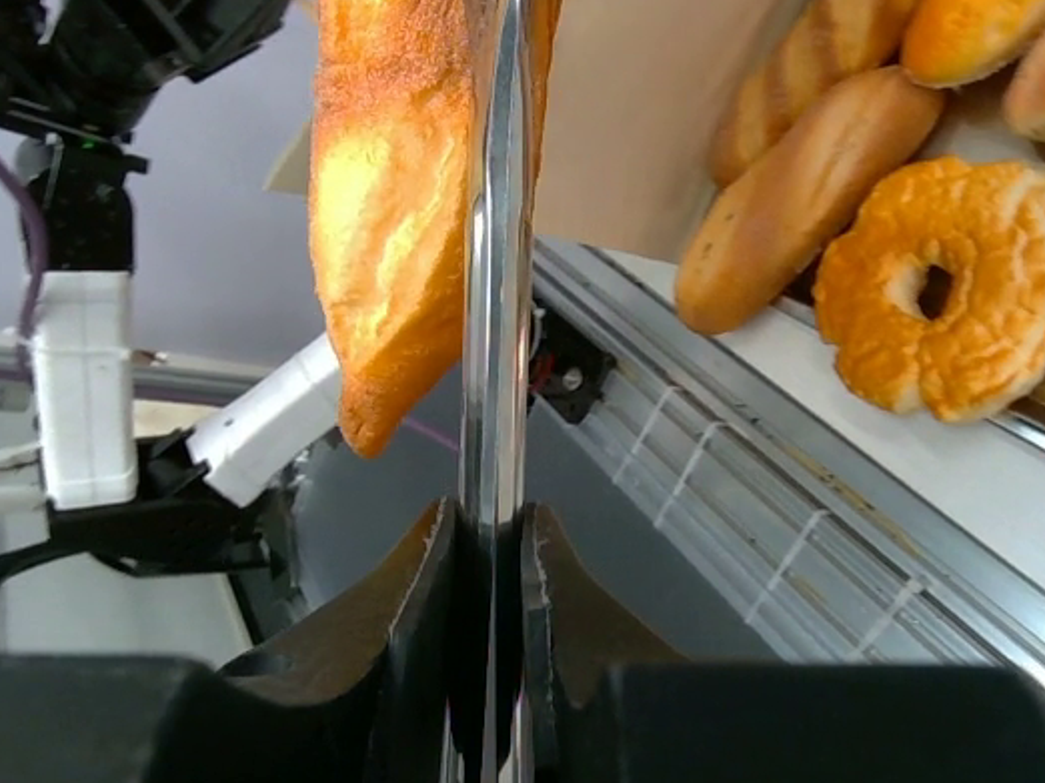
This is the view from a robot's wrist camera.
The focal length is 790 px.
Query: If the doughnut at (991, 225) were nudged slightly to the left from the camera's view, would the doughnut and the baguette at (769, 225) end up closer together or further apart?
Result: closer together
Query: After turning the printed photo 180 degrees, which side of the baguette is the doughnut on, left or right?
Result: left
